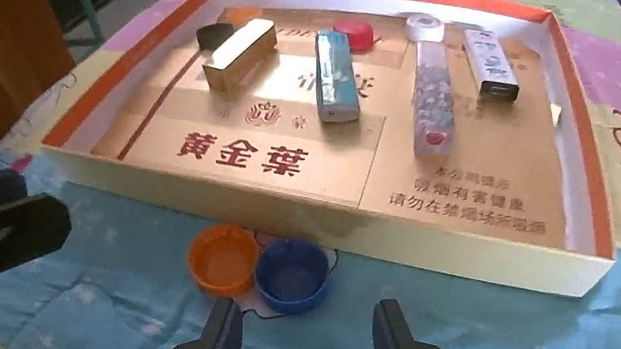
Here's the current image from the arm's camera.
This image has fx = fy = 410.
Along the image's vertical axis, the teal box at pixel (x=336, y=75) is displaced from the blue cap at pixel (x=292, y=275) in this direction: up.
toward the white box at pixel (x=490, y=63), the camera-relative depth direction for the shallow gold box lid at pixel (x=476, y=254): farther
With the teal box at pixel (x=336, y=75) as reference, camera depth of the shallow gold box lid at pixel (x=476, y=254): closer.
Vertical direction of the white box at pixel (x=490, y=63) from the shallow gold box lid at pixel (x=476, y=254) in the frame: up
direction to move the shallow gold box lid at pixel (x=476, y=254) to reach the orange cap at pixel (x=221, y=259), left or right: left
